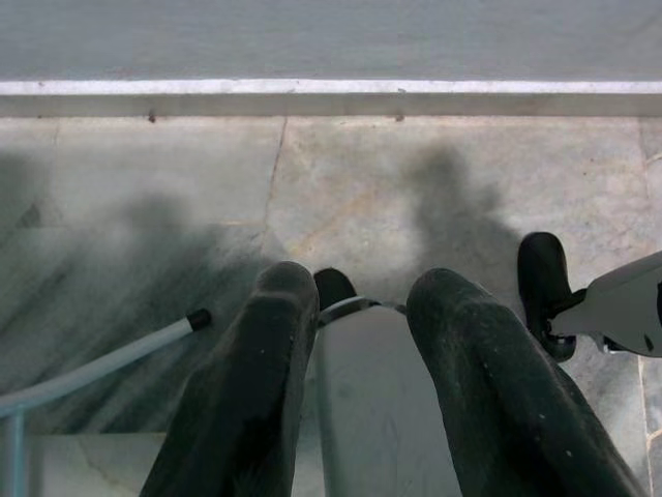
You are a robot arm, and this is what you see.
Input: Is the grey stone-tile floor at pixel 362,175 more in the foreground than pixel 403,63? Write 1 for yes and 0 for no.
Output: 0
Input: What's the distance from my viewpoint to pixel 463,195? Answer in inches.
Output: 26.0 in
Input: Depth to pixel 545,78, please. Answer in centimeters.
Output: 54.5 cm
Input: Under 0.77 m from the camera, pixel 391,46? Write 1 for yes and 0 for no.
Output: 1
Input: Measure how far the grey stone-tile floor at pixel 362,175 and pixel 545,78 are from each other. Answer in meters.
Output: 0.280 m
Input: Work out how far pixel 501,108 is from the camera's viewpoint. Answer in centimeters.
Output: 61.4 cm
